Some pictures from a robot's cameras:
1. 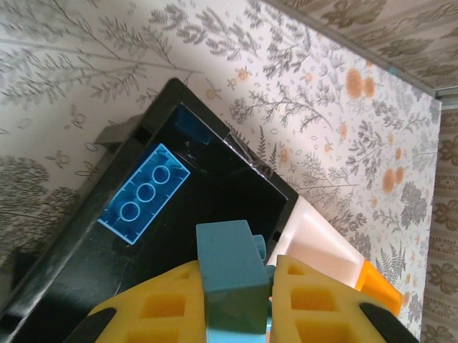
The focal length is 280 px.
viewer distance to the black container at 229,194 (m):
0.233
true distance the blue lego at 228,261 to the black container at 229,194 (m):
0.151
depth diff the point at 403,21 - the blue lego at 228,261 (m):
0.250
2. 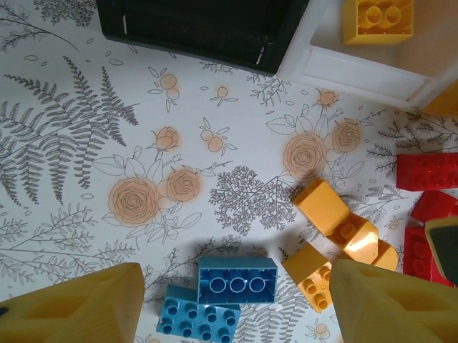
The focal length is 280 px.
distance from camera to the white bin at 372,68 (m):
0.195
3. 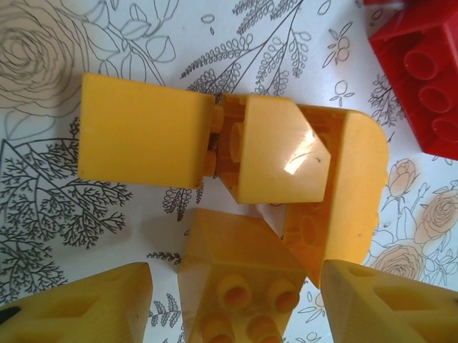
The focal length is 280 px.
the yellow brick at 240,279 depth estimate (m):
0.079
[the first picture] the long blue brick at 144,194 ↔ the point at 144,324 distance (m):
0.136
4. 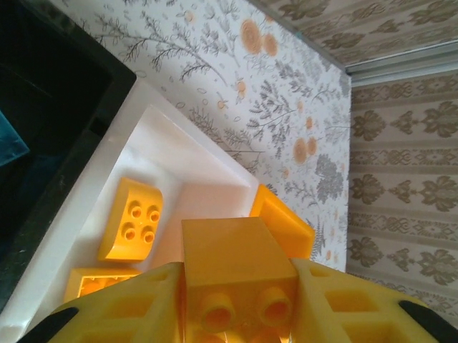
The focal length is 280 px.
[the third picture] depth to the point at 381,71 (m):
0.116
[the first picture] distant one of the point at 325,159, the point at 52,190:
point at 325,159
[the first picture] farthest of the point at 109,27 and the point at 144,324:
point at 109,27
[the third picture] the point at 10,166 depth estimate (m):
0.092
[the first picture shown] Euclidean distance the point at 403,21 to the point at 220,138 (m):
0.319
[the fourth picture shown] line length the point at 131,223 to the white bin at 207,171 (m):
0.068
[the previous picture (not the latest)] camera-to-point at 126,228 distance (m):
0.108
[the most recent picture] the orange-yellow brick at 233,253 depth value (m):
0.086
